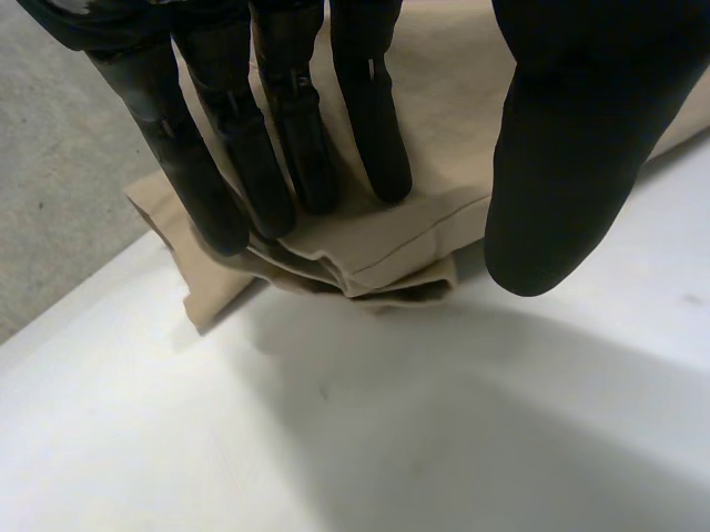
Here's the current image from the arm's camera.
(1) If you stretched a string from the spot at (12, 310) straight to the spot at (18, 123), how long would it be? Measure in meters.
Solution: About 0.222 meters
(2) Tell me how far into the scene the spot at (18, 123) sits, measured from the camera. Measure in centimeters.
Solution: About 49.6 centimeters
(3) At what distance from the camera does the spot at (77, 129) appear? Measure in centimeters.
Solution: About 52.7 centimeters
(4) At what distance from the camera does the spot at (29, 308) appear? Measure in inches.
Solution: About 21.0 inches
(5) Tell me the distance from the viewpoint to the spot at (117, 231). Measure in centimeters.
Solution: About 57.0 centimeters
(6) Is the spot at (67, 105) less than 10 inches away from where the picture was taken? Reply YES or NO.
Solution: NO
